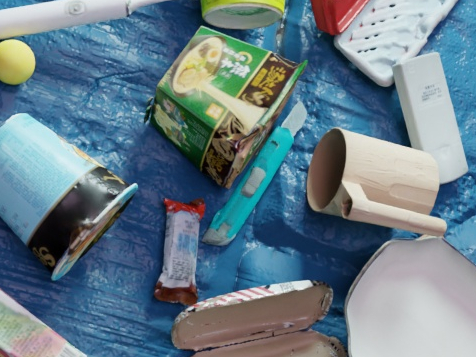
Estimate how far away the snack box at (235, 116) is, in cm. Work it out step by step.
Endpoints: (275, 53), (203, 173)
True size ≈ 13.1 cm
Size in the image = √((275 - 203)² + (173 - 53)²) = 140 px
Focal length ≈ 920 px
Distance = focal length × true size / size in the image = 920 × 13.1 / 140 = 86.1 cm
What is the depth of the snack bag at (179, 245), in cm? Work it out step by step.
Endpoints: (183, 202), (174, 303)
True size ≈ 9.4 cm
Size in the image = √((183 - 174)² + (303 - 202)²) = 101 px
Distance = focal length × true size / size in the image = 920 × 9.4 / 101 = 85.6 cm
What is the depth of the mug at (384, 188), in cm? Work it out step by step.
Endpoints: (305, 190), (446, 224)
True size ≈ 14.0 cm
Size in the image = √((446 - 305)² + (224 - 190)²) = 145 px
Distance = focal length × true size / size in the image = 920 × 14.0 / 145 = 88.8 cm
